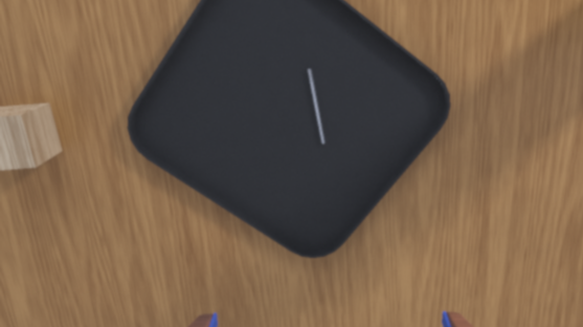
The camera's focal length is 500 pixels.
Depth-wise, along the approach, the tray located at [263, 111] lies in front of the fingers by 0.250 metres.
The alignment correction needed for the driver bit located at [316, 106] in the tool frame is 0.010 metres to the left and 0.002 metres up.
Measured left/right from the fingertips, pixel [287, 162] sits 0.034 metres to the left.
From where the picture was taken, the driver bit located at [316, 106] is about 0.381 metres away.
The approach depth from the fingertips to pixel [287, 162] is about 0.250 metres.
